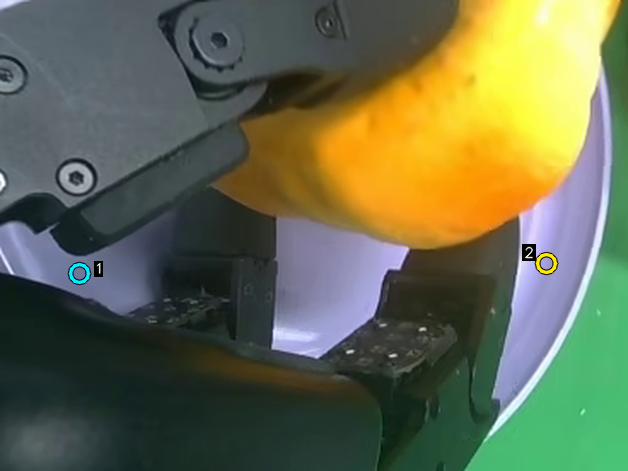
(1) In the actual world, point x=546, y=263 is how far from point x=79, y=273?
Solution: Somewhere around 13.5 cm.
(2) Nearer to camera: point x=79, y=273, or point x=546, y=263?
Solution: Point x=79, y=273 sits closer.
